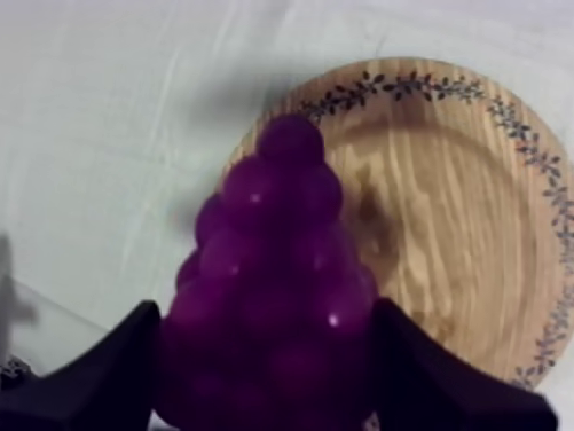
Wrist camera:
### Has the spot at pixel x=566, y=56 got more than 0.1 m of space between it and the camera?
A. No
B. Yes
B

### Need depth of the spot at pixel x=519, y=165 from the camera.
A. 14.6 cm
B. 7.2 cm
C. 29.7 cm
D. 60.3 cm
C

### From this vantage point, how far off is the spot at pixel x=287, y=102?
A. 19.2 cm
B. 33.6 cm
B

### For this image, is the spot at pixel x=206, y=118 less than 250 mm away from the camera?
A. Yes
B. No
B

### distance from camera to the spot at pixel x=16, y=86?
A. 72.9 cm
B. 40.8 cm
B

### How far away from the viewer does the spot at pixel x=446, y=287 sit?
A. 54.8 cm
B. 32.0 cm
B

